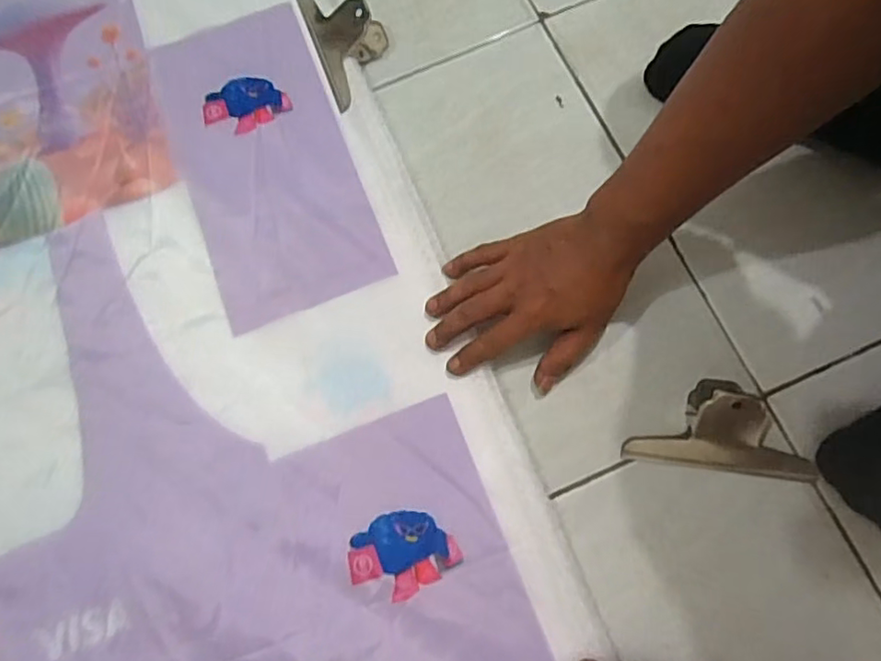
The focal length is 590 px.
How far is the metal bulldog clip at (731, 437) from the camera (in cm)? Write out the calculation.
Edges: (621, 449), (818, 474)
Real span: about 14.9 cm
Apparent span = sqrt((818 - 621)^2 + (474 - 449)^2) = 199 px
Distance from the camera = focal length * real span / apparent span = 590 * 14.9 / 199 = 44.2 cm
